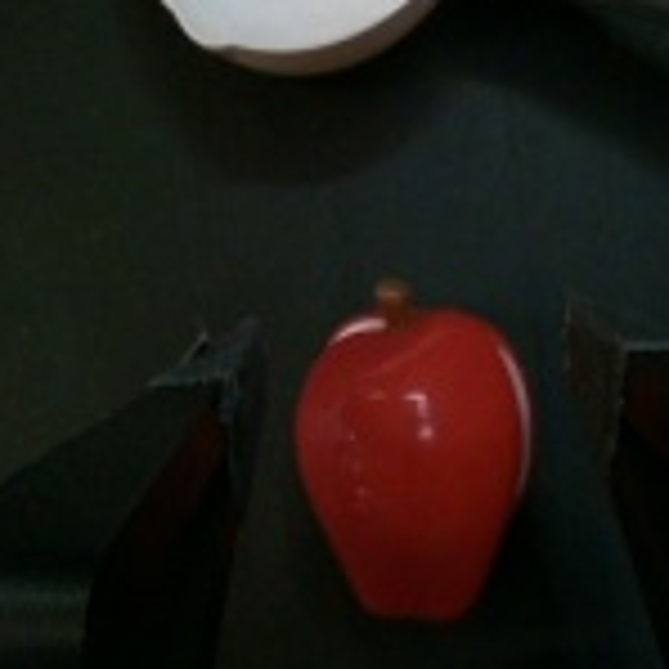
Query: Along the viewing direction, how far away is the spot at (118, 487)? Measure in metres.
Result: Depth: 0.091 metres.
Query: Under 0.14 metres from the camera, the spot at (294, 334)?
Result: nope
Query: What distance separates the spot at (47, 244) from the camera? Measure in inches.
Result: 8.5 inches or so.
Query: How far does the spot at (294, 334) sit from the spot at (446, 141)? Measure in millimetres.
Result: My estimate is 60 millimetres.
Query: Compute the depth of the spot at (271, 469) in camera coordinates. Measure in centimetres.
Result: Its depth is about 19.8 centimetres.
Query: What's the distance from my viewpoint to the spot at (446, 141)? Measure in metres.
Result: Around 0.200 metres.
